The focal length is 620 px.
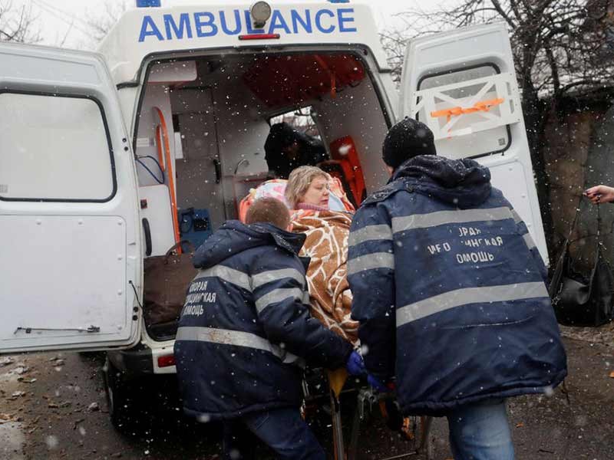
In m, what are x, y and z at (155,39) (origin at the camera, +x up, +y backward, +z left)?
(1.21, -3.93, 0.96)

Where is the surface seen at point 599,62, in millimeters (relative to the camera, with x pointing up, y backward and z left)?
(1653, -6211, -2885)

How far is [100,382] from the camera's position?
617cm

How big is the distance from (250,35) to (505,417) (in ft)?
9.63

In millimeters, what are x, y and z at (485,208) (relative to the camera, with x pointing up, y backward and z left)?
(77, -2281, -648)

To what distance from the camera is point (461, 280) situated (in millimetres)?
2112

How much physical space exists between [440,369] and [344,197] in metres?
2.77

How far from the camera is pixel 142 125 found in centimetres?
506

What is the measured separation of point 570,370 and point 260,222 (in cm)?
345

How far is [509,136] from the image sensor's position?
4192 millimetres

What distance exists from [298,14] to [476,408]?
3027 millimetres

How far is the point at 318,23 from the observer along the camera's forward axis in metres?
4.29

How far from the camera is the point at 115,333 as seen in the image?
342 centimetres

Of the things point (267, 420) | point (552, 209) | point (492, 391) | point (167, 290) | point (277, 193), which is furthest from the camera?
point (552, 209)

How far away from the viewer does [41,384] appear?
20.4 ft

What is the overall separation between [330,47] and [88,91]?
1.69 metres

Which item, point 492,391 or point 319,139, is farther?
point 319,139

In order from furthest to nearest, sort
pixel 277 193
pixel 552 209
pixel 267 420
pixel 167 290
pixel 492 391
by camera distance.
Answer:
pixel 552 209, pixel 277 193, pixel 167 290, pixel 267 420, pixel 492 391

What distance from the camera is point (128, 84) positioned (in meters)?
3.85

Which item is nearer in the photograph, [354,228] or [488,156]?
[354,228]

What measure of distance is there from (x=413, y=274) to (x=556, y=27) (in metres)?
5.23

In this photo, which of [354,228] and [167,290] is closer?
[354,228]

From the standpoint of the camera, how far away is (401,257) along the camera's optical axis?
2155mm
